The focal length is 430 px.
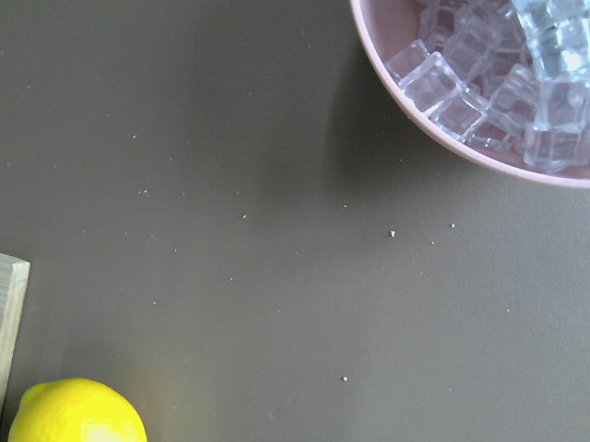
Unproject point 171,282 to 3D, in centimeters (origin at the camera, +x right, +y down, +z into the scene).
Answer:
(-8.8, 4.4, 30.2)

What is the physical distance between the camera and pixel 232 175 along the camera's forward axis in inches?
11.62

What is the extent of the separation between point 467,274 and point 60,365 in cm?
29.6

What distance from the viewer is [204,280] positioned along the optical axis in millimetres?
298

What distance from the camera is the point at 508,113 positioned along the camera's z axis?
0.704 ft

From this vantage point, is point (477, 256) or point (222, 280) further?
point (222, 280)

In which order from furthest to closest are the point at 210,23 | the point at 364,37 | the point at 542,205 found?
the point at 210,23 → the point at 542,205 → the point at 364,37

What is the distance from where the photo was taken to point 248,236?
0.29 metres

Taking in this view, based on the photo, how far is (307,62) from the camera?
28.8cm

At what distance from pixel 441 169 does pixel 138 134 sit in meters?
0.21

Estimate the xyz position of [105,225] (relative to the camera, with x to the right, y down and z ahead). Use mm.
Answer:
(-138, 4, 309)

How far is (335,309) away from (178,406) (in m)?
0.13

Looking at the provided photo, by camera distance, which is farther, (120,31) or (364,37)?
(120,31)

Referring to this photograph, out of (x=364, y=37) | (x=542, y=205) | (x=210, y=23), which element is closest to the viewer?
(x=364, y=37)

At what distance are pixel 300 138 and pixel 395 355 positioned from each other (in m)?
0.16

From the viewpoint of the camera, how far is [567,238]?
10.44 inches

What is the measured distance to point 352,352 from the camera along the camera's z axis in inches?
11.17

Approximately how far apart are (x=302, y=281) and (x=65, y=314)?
0.584ft

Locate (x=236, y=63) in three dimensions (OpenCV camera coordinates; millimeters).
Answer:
(-41, -108, 295)

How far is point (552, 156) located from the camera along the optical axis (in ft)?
0.68

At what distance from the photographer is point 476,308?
27.3 centimetres

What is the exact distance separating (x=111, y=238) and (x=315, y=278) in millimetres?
151

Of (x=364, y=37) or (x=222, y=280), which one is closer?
(x=364, y=37)
